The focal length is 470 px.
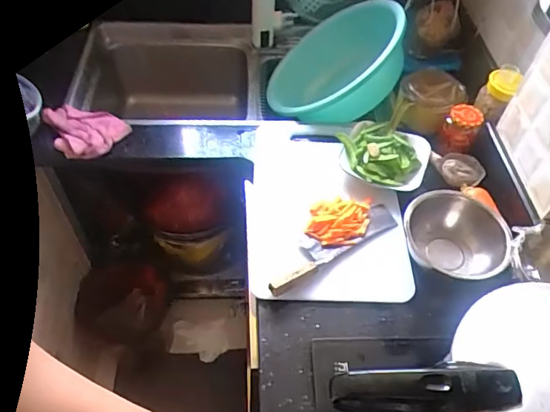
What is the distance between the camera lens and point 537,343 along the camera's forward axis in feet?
1.713

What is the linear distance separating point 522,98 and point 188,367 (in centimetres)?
120.4

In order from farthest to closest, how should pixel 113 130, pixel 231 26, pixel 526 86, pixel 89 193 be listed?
pixel 89 193 → pixel 231 26 → pixel 113 130 → pixel 526 86

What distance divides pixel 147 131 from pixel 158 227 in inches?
17.48

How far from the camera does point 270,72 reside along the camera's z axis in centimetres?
123.2

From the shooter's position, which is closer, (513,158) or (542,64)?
(542,64)

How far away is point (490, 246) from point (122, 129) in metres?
0.774

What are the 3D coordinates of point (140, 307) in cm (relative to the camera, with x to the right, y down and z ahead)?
(-41.9, 31.7, 146.2)

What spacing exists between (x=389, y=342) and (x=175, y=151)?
56.3 cm

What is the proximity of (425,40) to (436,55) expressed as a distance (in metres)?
0.057

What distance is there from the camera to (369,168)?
0.930 meters

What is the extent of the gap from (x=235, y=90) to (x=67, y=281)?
0.701 m

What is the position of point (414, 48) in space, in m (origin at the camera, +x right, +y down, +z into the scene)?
(0.332, -0.374, 1.115)

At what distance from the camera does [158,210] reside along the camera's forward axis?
4.428 feet

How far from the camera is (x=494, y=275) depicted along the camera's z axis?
2.606 ft

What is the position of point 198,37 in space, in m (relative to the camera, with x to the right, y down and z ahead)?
(-0.204, -0.449, 1.251)

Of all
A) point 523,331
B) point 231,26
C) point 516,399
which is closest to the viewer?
point 516,399

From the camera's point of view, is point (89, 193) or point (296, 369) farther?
point (89, 193)

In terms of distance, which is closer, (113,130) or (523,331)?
(523,331)

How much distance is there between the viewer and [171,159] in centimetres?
100.0

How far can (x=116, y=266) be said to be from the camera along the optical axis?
4.753ft

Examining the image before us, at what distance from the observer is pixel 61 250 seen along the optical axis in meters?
1.228

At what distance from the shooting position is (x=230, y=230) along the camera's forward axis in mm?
1331
